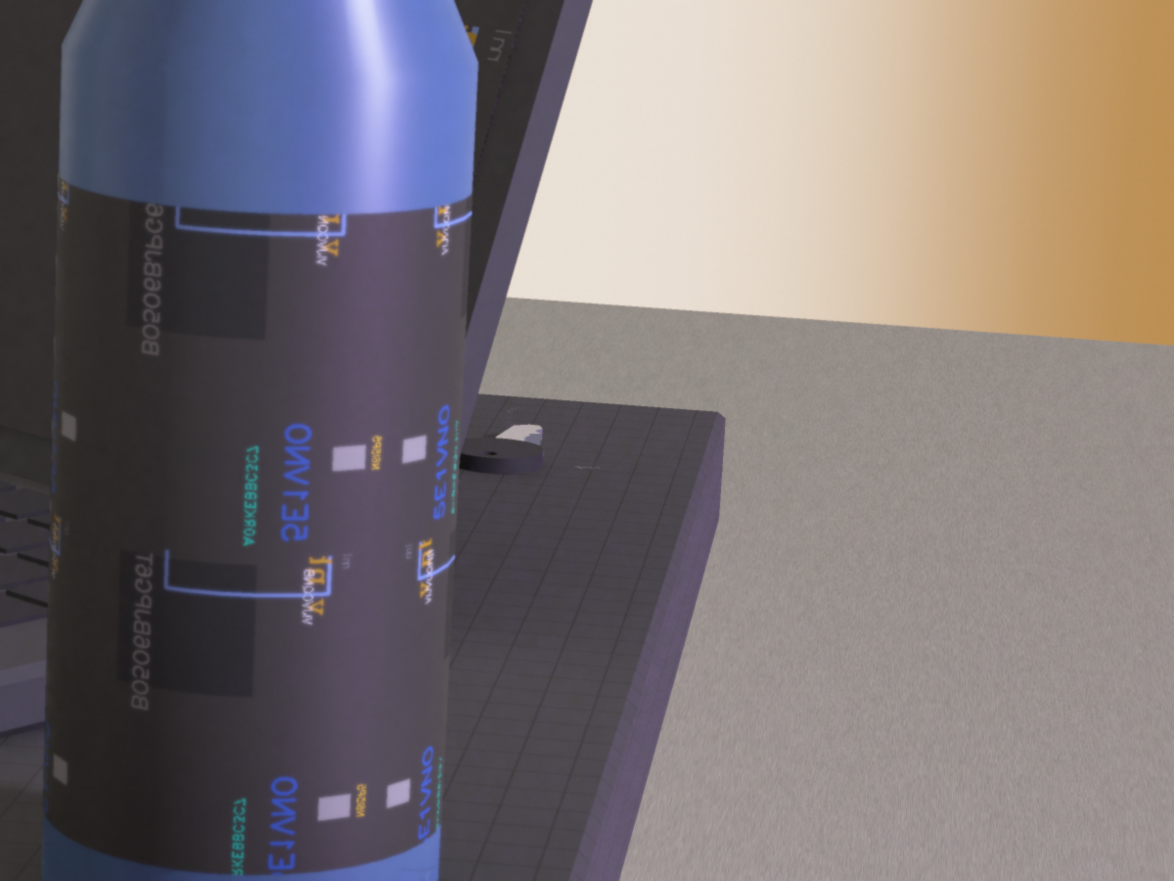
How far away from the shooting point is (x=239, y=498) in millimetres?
486

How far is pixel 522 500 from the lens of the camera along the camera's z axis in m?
0.789

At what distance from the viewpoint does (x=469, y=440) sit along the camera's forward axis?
82.8cm

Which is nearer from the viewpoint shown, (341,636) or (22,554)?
(341,636)

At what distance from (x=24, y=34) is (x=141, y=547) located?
0.296m

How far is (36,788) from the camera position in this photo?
0.576m

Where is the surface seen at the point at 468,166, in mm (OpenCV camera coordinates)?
(-17, -38, 500)

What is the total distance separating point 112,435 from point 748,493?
3.377 metres

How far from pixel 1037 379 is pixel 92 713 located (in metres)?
4.129

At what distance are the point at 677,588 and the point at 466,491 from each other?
7.2 centimetres

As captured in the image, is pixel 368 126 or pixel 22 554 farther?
pixel 22 554

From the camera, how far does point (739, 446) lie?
4085mm

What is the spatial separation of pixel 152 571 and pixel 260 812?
0.037 metres

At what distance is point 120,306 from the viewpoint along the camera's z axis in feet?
1.594

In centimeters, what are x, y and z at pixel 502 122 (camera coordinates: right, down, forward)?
(-1.6, -6.0, 67.7)

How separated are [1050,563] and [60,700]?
3172 millimetres

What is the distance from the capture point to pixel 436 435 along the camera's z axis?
501 millimetres

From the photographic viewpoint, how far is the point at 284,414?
1.588 feet

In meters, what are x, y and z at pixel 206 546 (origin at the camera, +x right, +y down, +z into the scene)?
(-0.052, 0.015, 0.488)

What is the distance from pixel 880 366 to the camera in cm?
460.2
